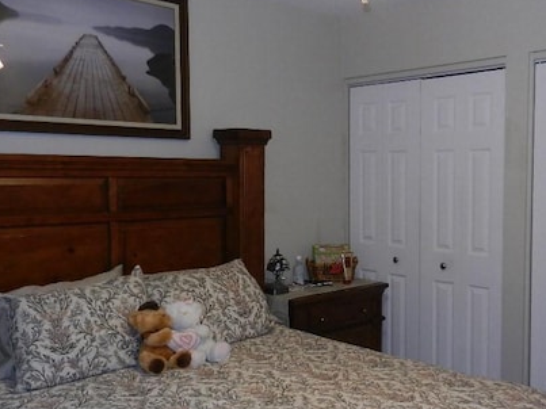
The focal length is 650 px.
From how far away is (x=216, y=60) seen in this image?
11.3ft

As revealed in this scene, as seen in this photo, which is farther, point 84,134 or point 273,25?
point 273,25

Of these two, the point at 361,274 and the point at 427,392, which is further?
the point at 361,274

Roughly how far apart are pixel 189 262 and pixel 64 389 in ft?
3.63

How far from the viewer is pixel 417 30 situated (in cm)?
361

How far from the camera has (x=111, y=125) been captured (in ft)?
10.00

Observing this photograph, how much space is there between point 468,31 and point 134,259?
2.06 m

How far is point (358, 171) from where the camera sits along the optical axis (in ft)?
13.1

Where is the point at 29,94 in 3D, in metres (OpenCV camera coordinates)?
(-1.00, -0.45, 2.81)

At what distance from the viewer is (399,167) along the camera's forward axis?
12.3 feet

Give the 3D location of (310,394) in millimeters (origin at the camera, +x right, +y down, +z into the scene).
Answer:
(123, 616, 2072)

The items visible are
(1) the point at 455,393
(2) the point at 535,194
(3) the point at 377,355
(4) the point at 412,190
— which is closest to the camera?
(1) the point at 455,393

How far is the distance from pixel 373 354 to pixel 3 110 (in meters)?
1.79

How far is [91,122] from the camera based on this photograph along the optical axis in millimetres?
2979

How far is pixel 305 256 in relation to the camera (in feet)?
12.6

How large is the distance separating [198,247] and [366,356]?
1.11 metres

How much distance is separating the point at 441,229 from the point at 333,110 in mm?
1018

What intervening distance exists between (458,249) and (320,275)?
801mm

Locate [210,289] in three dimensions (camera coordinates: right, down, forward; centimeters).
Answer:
(-26, 36, 277)

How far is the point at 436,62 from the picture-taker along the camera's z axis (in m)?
3.51

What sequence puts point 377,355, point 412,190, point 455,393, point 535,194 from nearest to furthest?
point 455,393 → point 377,355 → point 535,194 → point 412,190

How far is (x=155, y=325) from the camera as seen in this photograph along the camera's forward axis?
2.39 metres

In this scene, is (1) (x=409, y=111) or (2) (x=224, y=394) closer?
(2) (x=224, y=394)
